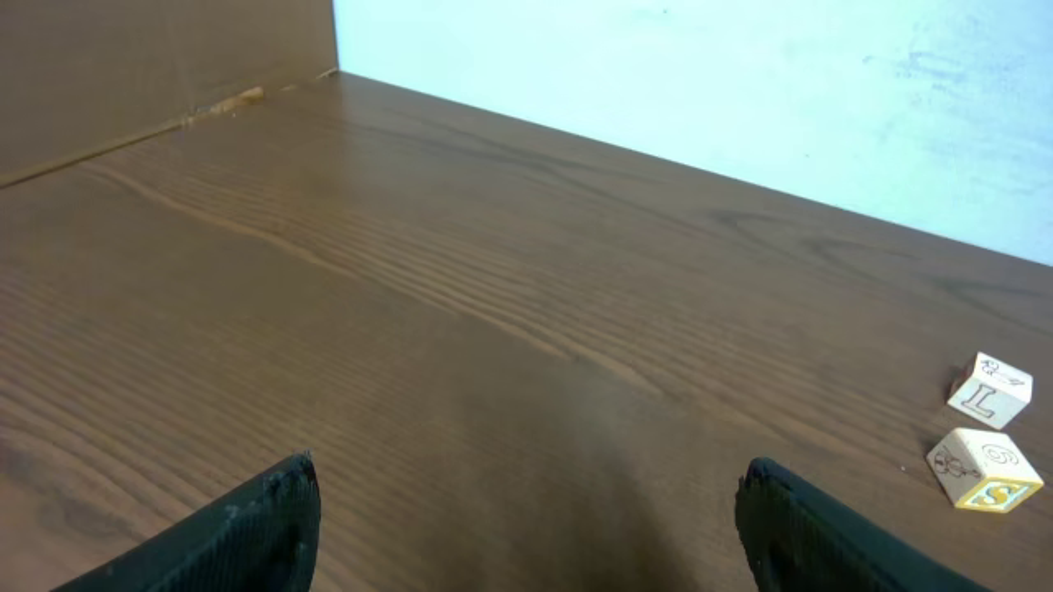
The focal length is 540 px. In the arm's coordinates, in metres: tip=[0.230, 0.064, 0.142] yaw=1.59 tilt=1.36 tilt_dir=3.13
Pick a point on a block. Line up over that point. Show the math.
Block: at (989, 477)
Spot straight below the gripper: below the picture
Offset right in the picture ~ 0.248 m
Offset up in the picture ~ 0.098 m
Picture right, in the arm's axes = (cos(yaw), sin(yaw)) = (cos(1.59), sin(1.59)) = (-0.019, 1.000)
Picture up, in the arm's axes = (-sin(yaw), cos(yaw)) = (-1.000, -0.019)
Move = offset right * picture right + offset up * picture up = 0.248 * (-0.019, 1.000) + 0.098 * (-1.000, -0.019) = (-0.103, 0.246) m
New position = tip + move = (0.230, 0.064) + (-0.103, 0.246) = (0.127, 0.310) m
Distance to move = sqrt((-0.103)**2 + 0.246**2) = 0.267 m
Lined up already (within 0.02 m)? 0.267 >= 0.02, so no
